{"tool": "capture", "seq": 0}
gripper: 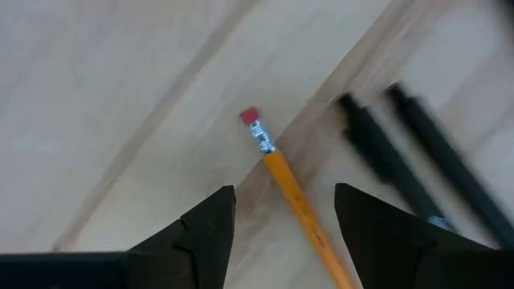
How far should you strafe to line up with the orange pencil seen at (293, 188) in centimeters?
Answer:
0.4 cm to the right
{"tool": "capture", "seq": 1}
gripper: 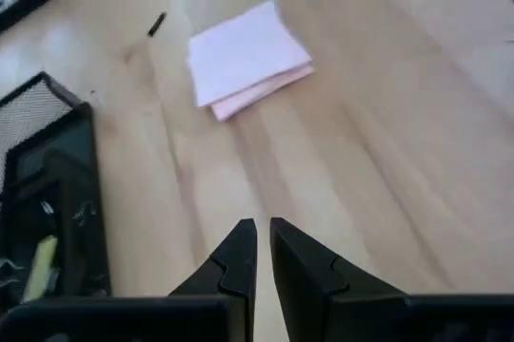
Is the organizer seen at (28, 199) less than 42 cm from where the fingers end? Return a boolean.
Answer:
True
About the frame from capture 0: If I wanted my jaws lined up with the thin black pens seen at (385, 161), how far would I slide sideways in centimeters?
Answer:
4.2 cm to the right
